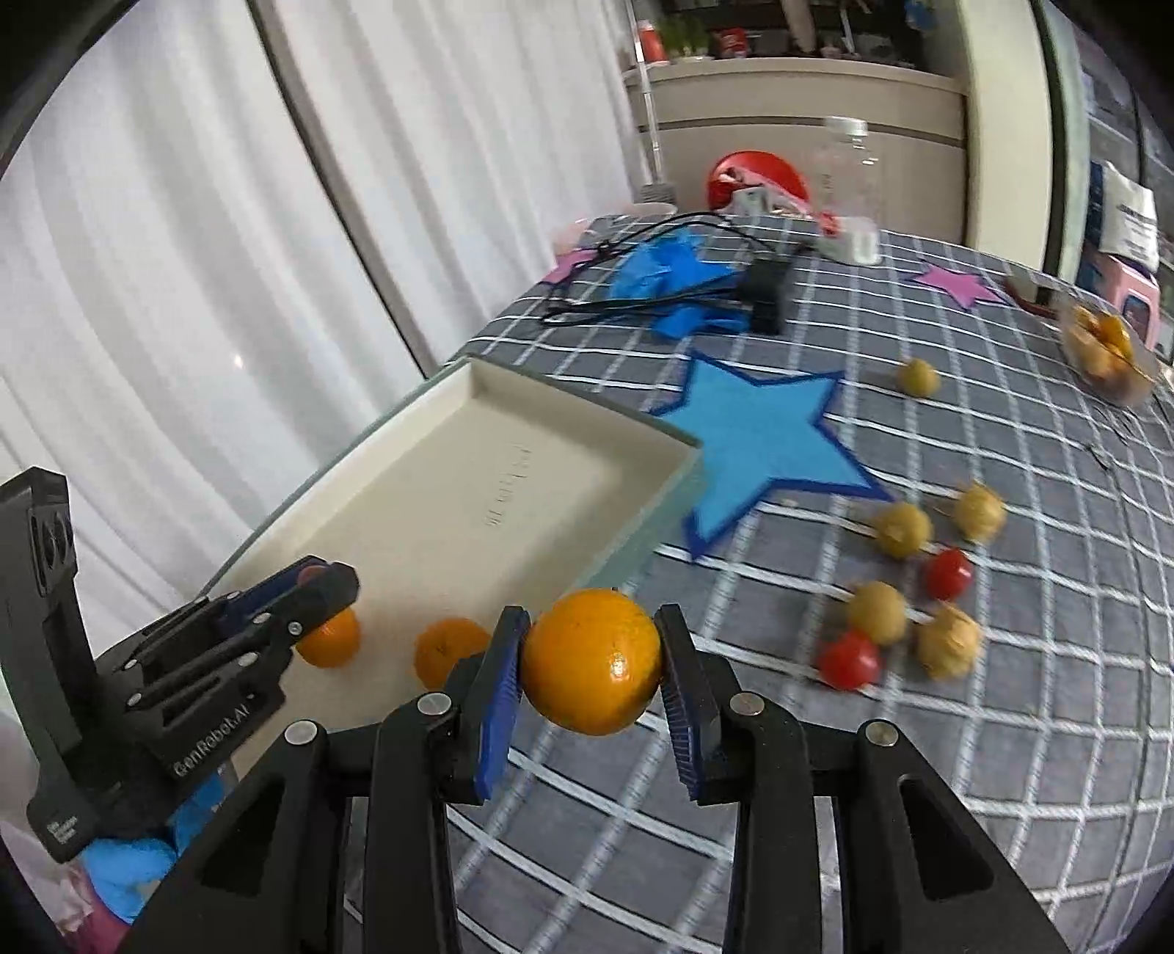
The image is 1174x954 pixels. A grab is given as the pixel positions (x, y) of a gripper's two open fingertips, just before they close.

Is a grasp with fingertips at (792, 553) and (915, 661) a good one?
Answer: No

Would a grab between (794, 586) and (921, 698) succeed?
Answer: Yes

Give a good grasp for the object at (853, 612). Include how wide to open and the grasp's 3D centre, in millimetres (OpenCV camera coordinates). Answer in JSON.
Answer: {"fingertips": [[812, 613], [902, 674]], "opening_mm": 48, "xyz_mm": [108, 57, 154]}

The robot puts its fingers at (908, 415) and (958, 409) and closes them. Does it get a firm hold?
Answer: No

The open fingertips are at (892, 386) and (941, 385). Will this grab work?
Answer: Yes

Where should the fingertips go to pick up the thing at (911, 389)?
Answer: [[883, 382], [950, 390]]

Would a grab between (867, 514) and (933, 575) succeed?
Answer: No

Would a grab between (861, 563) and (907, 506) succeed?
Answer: Yes

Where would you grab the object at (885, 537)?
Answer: [[853, 539], [930, 529]]

